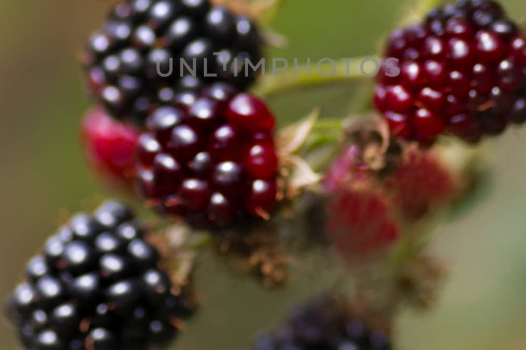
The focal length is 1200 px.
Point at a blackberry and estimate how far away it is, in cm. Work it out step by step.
Position in the image: (97, 296)
Opposite edges: (20, 342), (158, 259)
Span in pixels = sqrt((158 - 20)^2 + (342 - 259)^2) = 161 px
Real span: about 2.1 cm
Depth = focal length * real span / span in pixels = 1200 * 2.1 / 161 = 15.7 cm
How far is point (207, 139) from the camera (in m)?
0.149
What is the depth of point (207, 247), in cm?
15.9
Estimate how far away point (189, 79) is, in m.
0.157
